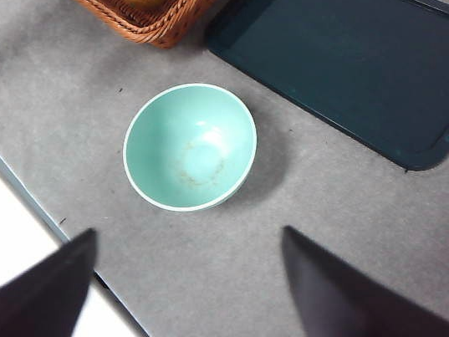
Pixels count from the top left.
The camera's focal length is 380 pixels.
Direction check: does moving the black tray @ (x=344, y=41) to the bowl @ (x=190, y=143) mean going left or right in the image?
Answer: left
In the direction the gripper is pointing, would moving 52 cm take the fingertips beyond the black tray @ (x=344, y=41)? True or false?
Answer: True
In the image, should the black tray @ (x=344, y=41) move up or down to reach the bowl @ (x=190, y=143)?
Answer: down
